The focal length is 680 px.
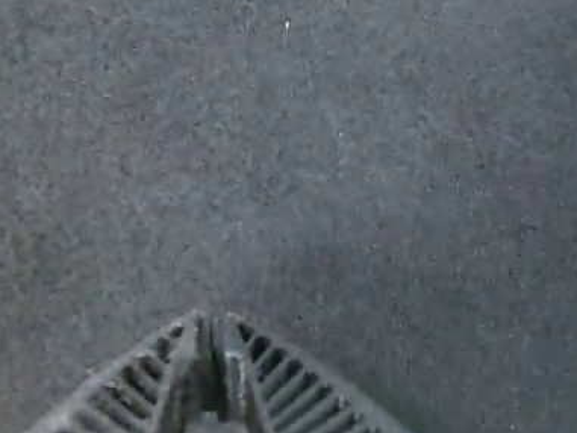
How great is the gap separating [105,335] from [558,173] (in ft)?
0.376

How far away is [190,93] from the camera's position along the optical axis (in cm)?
17.1

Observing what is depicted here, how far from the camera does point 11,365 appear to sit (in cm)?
15.4

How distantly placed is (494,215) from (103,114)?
0.098 meters

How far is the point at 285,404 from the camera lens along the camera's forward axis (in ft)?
0.346

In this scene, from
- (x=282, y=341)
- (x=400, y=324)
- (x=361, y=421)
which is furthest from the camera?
(x=400, y=324)

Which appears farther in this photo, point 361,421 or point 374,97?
point 374,97

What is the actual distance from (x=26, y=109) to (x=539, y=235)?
12.8cm

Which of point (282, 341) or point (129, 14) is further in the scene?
point (129, 14)

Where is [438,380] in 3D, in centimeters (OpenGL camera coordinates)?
(3.4, -3.8, -15.4)

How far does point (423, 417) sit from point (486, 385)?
0.016m

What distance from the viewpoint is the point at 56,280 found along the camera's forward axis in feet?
0.521

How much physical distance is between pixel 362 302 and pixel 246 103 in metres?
0.057

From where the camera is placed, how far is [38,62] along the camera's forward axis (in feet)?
0.568

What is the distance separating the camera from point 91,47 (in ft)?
0.572

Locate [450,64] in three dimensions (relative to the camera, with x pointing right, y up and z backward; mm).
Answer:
(41, 38, -174)

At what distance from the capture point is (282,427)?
10.0 centimetres

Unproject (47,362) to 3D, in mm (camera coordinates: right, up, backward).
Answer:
(-55, -33, -154)

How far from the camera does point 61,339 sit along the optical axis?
155 millimetres

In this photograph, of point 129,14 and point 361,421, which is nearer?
point 361,421

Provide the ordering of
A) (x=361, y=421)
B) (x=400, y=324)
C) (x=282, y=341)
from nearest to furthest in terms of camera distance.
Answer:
(x=361, y=421) < (x=282, y=341) < (x=400, y=324)

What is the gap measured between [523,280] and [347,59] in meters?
0.069

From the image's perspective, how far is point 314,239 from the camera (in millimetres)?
162
